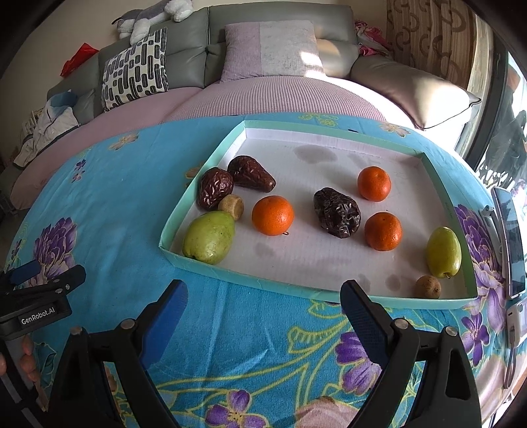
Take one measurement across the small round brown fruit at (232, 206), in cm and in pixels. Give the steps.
Actual size: about 2.2 cm
Edge pixels: (222, 199), (242, 212)
Apparent size = sqrt((242 - 222)^2 + (212 - 199)^2) = 24 px
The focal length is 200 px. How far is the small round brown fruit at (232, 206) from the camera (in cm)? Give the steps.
Distance from the camera = focal length * actual size / apparent size = 200 * 2.2 / 24 = 18.3 cm
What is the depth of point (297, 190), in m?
0.215
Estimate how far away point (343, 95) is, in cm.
43.5
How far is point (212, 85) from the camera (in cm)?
63.1
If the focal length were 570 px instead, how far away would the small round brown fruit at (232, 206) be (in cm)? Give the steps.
Distance from the camera = focal length * actual size / apparent size = 570 * 2.2 / 24 = 52.2 cm
